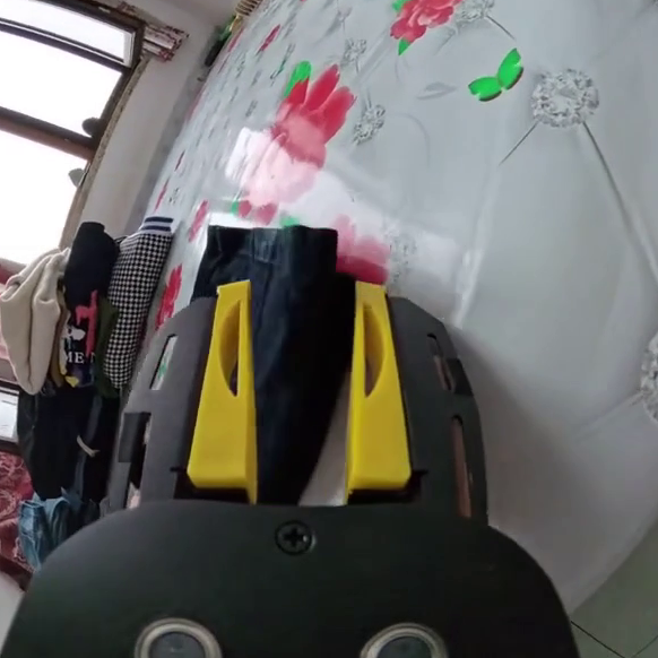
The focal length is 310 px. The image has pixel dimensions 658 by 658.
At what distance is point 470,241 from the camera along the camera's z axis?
0.13 metres

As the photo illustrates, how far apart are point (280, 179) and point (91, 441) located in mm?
925

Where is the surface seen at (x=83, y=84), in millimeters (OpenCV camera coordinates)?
(-1500, -1509, 1186)

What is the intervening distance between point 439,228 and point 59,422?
1.00 meters

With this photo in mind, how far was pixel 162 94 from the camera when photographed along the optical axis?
4.544ft

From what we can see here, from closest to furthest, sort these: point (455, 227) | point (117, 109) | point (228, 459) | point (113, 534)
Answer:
point (113, 534) → point (228, 459) → point (455, 227) → point (117, 109)

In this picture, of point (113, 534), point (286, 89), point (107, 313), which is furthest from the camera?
point (107, 313)

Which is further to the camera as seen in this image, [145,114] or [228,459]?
[145,114]

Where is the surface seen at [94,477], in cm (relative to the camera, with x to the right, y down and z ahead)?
(-70.7, 49.4, 76.3)

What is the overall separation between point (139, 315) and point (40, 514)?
88.1 centimetres

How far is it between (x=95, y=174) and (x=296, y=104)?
73.19 inches

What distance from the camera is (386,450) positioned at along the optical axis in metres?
0.07

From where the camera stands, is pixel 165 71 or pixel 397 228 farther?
pixel 165 71

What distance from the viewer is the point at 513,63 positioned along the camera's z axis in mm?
113

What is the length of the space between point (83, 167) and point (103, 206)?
30.4cm

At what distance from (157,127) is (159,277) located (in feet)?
4.83

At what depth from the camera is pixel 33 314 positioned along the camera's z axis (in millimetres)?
510

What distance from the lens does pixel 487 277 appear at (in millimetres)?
121

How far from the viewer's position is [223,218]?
16.09 inches

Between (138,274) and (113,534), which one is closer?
(113,534)

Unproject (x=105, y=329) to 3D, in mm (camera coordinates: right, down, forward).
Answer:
(-525, 14, 631)

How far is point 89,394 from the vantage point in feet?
2.41

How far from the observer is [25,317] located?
1.665 ft
